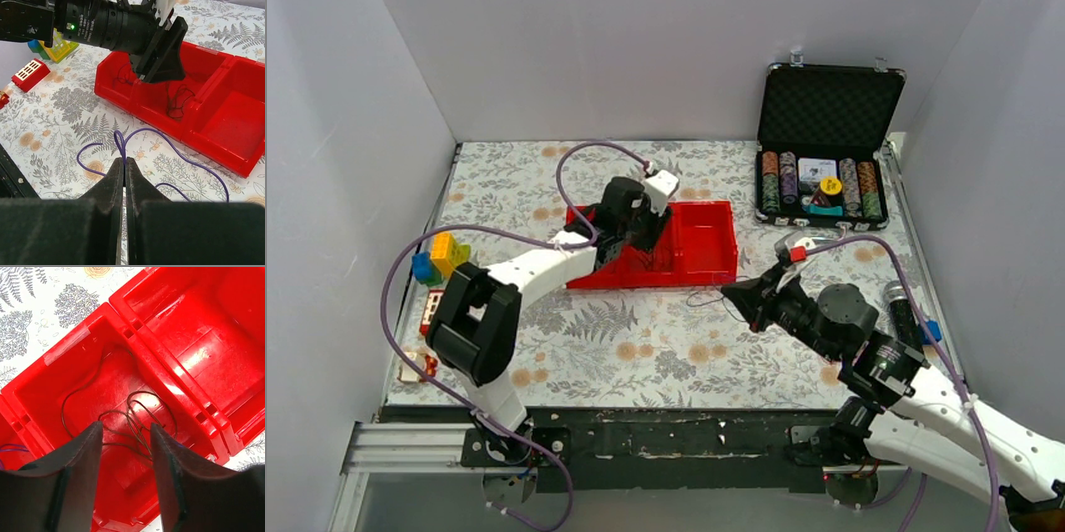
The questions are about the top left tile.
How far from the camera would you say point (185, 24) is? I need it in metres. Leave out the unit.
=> 0.264
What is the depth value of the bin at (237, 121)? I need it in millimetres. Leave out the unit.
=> 410
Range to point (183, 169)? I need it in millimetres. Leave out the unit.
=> 389
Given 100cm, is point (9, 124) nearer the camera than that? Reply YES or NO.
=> YES
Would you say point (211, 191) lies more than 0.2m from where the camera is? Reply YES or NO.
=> YES
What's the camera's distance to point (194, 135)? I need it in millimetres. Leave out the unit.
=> 369
